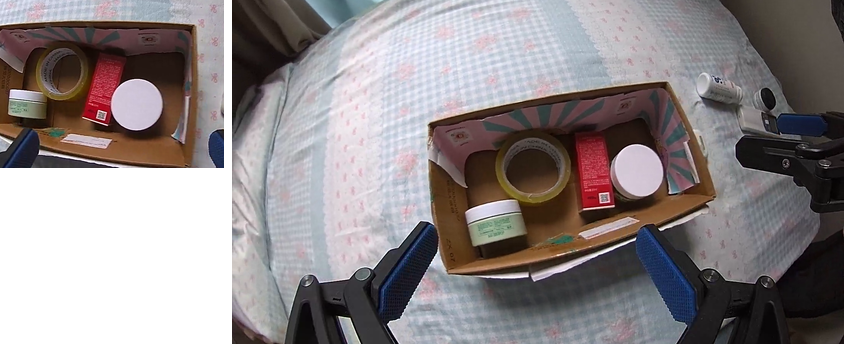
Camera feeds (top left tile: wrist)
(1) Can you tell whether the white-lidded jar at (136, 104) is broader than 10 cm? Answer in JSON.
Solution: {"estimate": false}
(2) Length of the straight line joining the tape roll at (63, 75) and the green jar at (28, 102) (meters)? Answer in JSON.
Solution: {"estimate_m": 0.067}
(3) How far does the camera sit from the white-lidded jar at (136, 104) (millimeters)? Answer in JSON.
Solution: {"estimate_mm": 229}
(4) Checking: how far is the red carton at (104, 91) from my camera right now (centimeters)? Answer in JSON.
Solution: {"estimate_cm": 26.4}
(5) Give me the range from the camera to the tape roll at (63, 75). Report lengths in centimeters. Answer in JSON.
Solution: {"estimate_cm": 29.3}
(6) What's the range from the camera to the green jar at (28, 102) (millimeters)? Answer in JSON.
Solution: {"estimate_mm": 261}
